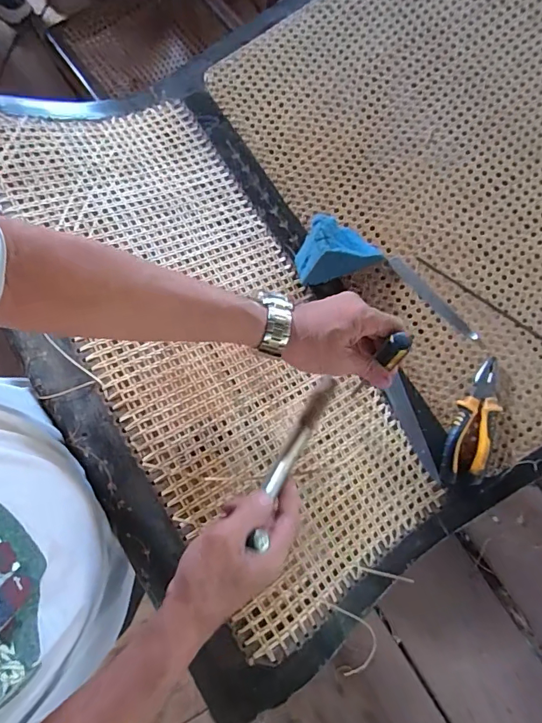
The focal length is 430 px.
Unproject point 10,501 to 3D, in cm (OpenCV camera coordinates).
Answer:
(-17.6, 9.5, 27.3)

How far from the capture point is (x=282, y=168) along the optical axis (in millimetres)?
631

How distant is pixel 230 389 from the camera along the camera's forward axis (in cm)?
49.4

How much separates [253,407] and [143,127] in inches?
17.32

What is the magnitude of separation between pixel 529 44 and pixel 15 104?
691 mm

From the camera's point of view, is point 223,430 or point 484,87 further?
point 484,87

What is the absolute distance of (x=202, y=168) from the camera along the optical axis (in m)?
0.621

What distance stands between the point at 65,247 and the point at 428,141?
1.723 feet

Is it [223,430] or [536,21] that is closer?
[223,430]

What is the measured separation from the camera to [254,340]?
39.5cm

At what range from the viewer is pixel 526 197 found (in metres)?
0.602

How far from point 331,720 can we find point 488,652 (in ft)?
1.564

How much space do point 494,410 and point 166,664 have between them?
45.2 cm

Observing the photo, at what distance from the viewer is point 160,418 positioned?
447mm

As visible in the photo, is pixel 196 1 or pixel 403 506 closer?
pixel 403 506

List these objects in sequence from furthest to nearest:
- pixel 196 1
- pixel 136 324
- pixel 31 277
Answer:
pixel 196 1 > pixel 136 324 > pixel 31 277

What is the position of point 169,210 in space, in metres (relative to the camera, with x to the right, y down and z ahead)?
(-0.134, -0.195, 0.574)

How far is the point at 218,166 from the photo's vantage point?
0.627m

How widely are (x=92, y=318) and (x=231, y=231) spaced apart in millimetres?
303

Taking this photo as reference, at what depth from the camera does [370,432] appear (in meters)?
0.540

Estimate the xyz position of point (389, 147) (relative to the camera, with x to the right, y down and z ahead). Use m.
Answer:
(0.162, -0.291, 0.626)

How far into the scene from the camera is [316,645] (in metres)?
0.402

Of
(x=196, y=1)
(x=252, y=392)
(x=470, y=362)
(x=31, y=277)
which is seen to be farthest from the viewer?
(x=196, y=1)
